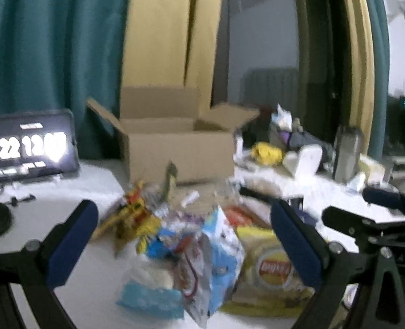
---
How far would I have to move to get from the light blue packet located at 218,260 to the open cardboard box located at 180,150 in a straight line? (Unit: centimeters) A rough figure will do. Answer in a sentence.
distance from the light blue packet located at 218,260 to the open cardboard box located at 180,150 is roughly 30 centimetres
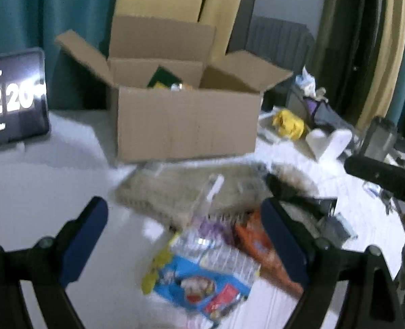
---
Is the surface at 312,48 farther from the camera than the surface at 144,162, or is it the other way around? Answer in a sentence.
Depth comparison of the surface at 312,48 and the surface at 144,162: the farther is the surface at 312,48.
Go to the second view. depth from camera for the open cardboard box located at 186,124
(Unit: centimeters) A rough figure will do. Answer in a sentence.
The camera's distance to the open cardboard box located at 186,124 comes out to 31 centimetres.
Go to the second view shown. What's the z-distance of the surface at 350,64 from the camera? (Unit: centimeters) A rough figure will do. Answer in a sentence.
The camera sees the surface at 350,64 at a depth of 82 centimetres.
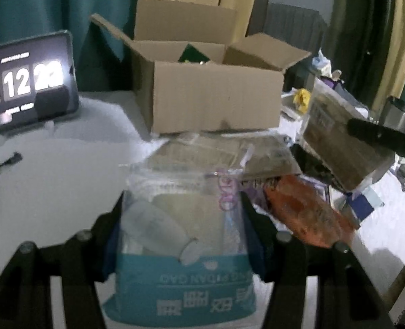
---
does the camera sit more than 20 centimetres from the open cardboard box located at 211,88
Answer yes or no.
Yes
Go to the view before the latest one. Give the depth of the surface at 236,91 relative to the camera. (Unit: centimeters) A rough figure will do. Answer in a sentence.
The scene depth at the surface at 236,91 is 43 centimetres.
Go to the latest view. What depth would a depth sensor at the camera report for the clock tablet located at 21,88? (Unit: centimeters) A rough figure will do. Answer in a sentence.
The distance between the lens and the clock tablet located at 21,88 is 25 centimetres.
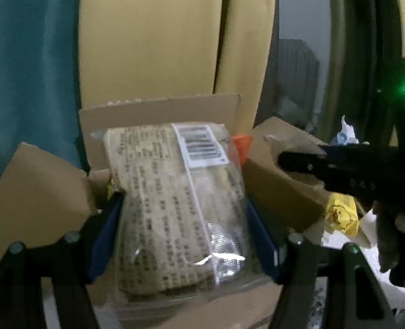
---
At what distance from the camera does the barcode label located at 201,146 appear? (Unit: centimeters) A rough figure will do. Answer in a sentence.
From where the picture was taken, the barcode label located at 201,146 is about 13 centimetres away.
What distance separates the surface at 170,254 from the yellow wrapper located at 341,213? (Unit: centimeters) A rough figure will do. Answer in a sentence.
The direct distance between the surface at 170,254 and the yellow wrapper located at 341,213 works out to 36 centimetres.
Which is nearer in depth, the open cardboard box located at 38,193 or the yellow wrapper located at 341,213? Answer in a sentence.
The nearer to the camera, of the open cardboard box located at 38,193 and the yellow wrapper located at 341,213, is the open cardboard box.
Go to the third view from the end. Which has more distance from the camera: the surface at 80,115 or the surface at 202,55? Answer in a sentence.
Of the two, the surface at 202,55 and the surface at 80,115, the farther is the surface at 202,55.
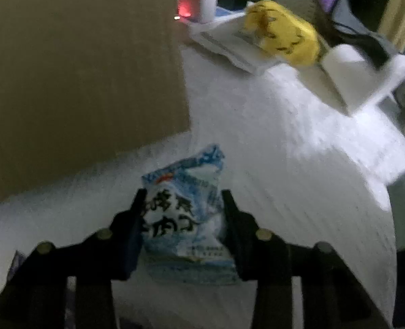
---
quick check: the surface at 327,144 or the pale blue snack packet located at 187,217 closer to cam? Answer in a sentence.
Between the surface at 327,144 and the pale blue snack packet located at 187,217, the one closer to the camera is the pale blue snack packet located at 187,217.
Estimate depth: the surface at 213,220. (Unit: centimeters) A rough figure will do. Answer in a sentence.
From where the picture was taken, the surface at 213,220 is about 9 centimetres away.
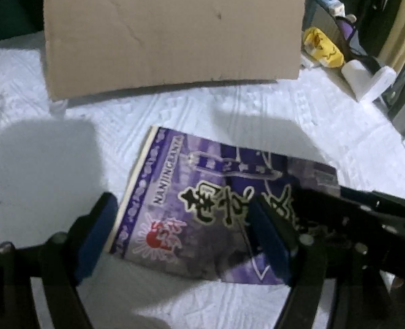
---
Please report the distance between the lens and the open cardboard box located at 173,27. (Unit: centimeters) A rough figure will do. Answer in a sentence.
From the lens, the open cardboard box located at 173,27 is about 12 centimetres away.
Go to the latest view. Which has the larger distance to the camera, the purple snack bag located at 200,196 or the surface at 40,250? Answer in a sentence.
For the purple snack bag located at 200,196 versus the surface at 40,250, the deeper object is the purple snack bag located at 200,196.
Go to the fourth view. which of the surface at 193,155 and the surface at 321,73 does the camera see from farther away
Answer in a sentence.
Between the surface at 321,73 and the surface at 193,155, the one that lies farther from the camera is the surface at 321,73.
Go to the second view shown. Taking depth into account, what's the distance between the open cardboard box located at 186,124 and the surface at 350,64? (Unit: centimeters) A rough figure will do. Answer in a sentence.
From the open cardboard box located at 186,124 to the surface at 350,64 it is 108 centimetres.
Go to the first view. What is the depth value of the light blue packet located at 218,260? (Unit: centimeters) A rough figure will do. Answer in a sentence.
The light blue packet located at 218,260 sits 19 centimetres from the camera.
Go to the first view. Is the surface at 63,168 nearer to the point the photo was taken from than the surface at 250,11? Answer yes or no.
Yes
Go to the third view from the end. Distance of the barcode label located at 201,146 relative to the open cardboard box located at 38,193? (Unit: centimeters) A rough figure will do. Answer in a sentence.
The open cardboard box located at 38,193 and the barcode label located at 201,146 sit about 18 centimetres from each other.
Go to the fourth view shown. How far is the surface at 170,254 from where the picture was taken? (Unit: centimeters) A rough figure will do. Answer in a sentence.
Along the camera's viewing axis, the surface at 170,254 is 9 centimetres out.
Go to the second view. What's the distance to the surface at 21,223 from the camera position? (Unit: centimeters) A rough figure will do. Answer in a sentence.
Measured from the camera, the surface at 21,223 is 18 centimetres away.
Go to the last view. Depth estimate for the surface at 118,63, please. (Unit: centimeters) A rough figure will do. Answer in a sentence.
The surface at 118,63 has a depth from the camera of 12 centimetres.
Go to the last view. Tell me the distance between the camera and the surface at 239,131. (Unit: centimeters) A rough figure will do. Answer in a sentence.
The range from the camera to the surface at 239,131 is 18 centimetres.
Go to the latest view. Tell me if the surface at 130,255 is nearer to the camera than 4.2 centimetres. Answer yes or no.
No
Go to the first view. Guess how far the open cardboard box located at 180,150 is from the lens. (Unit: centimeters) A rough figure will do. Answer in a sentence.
The distance from the camera to the open cardboard box located at 180,150 is 46 centimetres.
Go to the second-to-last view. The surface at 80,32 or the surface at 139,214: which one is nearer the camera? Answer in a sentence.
Of the surface at 80,32 and the surface at 139,214, the shallower in depth is the surface at 80,32.
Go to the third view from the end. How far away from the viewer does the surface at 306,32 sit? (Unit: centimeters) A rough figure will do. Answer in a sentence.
The distance from the camera to the surface at 306,32 is 75 centimetres.
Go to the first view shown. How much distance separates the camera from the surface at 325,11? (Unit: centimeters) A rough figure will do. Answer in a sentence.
The camera's distance to the surface at 325,11 comes out to 88 centimetres.
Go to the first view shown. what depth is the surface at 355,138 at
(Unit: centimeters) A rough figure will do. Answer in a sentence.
Looking through the camera, the surface at 355,138 is about 46 centimetres away.
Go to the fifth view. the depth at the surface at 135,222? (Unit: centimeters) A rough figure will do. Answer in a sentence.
The depth of the surface at 135,222 is 9 centimetres.
